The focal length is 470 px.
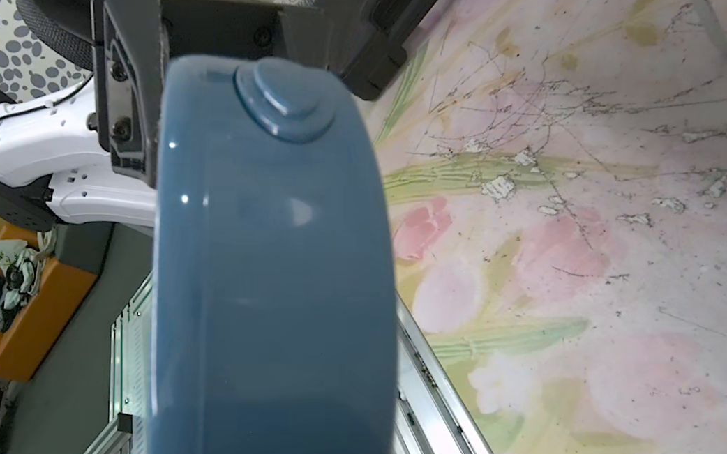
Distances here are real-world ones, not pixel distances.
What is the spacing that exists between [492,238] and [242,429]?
1.250 feet

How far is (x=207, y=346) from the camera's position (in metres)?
0.07

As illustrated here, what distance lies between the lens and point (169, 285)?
0.219 feet

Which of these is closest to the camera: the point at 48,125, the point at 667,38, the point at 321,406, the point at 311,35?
the point at 321,406

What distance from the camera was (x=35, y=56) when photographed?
549 mm

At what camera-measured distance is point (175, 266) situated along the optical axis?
0.07 meters

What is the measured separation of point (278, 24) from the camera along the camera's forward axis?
0.18 meters

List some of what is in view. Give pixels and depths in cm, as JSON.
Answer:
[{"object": "case", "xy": [268, 350], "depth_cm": 7.0}]

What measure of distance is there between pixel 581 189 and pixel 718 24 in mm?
118

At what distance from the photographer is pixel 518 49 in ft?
1.58

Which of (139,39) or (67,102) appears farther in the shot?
(67,102)

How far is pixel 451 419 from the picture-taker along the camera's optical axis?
397 millimetres

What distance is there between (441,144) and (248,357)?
451mm

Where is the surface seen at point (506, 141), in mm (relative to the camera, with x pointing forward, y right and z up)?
(454, 118, 71)

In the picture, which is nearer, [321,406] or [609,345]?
[321,406]

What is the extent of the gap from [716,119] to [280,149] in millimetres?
366

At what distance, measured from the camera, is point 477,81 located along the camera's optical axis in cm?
49.8

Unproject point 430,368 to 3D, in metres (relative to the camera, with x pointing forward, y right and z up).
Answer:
(0.423, 0.050, -0.111)
